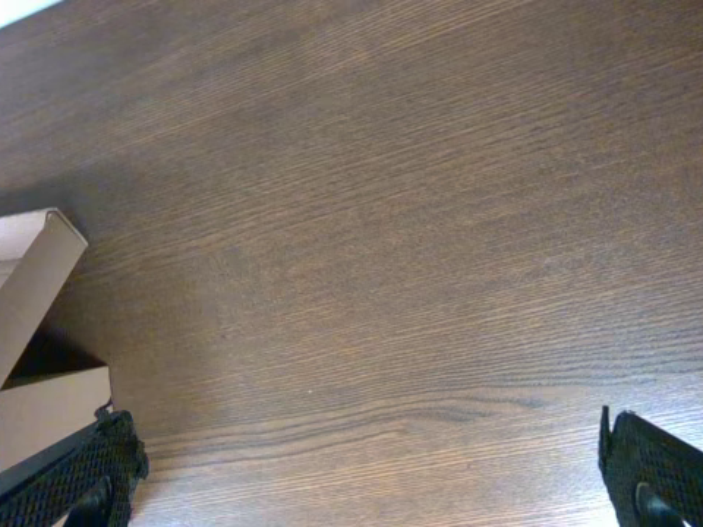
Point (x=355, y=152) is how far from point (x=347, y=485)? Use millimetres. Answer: Roughly 250 millimetres in a straight line.
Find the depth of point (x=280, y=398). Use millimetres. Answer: Depth: 370 millimetres.
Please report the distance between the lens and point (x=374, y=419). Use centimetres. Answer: Point (x=374, y=419) sits about 35.2 centimetres away.
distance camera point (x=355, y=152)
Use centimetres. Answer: Roughly 35.9 centimetres from the viewpoint.
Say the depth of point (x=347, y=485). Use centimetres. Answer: 35.6 centimetres from the camera.
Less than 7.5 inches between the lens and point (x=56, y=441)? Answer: no
